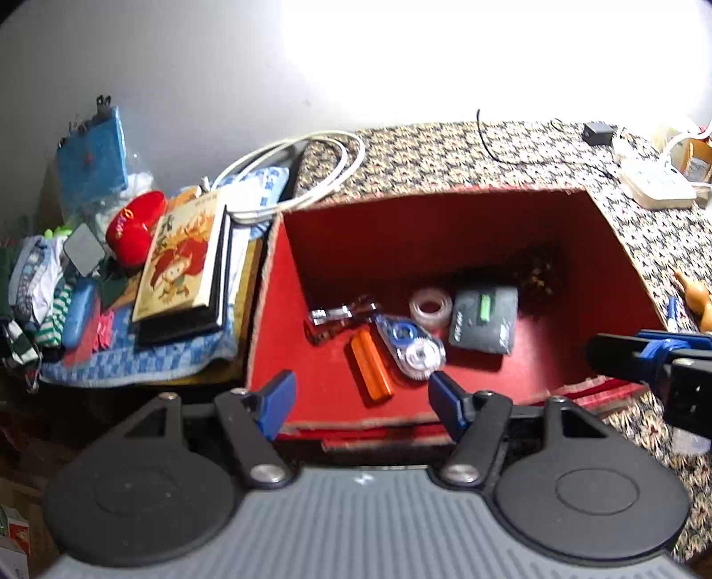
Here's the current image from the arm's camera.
[request] At what distance from the camera does the red open box seen at (400,232) appear? Don't guess: give "null" if it isn't shown.
[reply] Somewhere near 0.287 m.
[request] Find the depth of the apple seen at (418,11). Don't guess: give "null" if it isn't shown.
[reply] null
[request] Which is the far one, the surface at (489,344) or the blue checked towel seen at (133,360)? Don't guess: give "null" if it isn't shown.
[reply] Farther: the blue checked towel seen at (133,360)
[request] How far does the surface at (484,457) lie from the point of view of this shot?
[reply] 0.064 m.
[request] Locate a correction tape dispenser and estimate the distance from the camera (metres). Don't guess: give "null" if it isn't shown.
[reply] (412,344), 0.302 m
[request] Depth estimate for the surface at (248,302), please.
[reply] Its depth is about 0.388 m.
